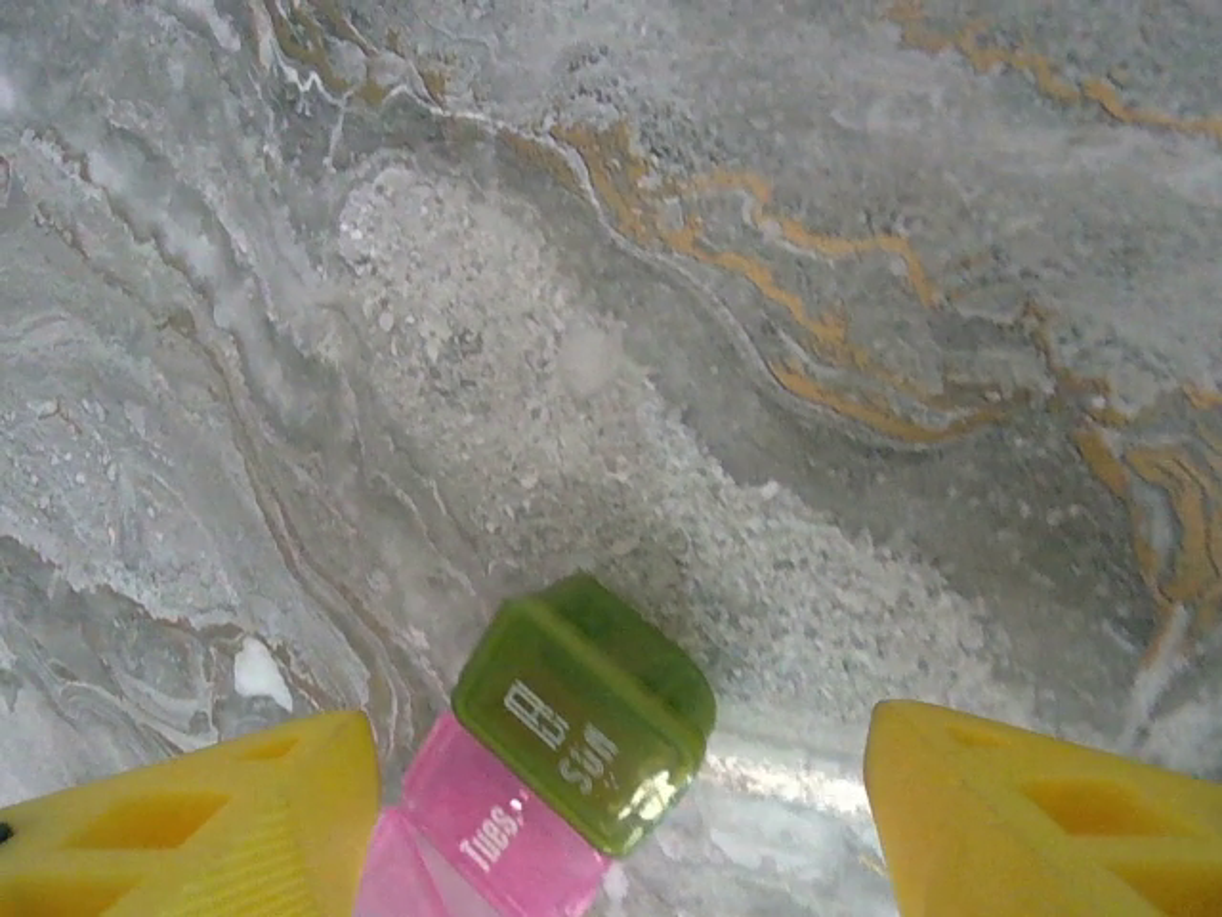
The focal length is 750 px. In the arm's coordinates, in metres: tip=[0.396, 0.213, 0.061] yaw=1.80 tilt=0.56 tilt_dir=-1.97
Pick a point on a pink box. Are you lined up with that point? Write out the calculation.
Pink box: pixel (468, 845)
Spot straight below the gripper: (732, 631)
Error right in the image ≈ -0.042 m
Error up in the image ≈ -0.039 m
Image right, in the arm's axes = (cos(yaw), sin(yaw)) = (cos(1.80), sin(1.80)) = (-0.227, 0.974)
Image up, in the arm's axes = (-sin(yaw), cos(yaw)) = (-0.974, -0.227)
Move = error right · image right + error up · image up = -0.042 · (-0.227, 0.974) + (-0.039) · (-0.974, -0.227) = (0.048, -0.032) m
New position = tip + move = (0.396, 0.213) + (0.048, -0.032) = (0.444, 0.181) m
Distance to move = √(0.048² + (-0.032)²) = 0.058 m
Lined up (within 0.02 m)? 0.058 ≥ 0.02, so no
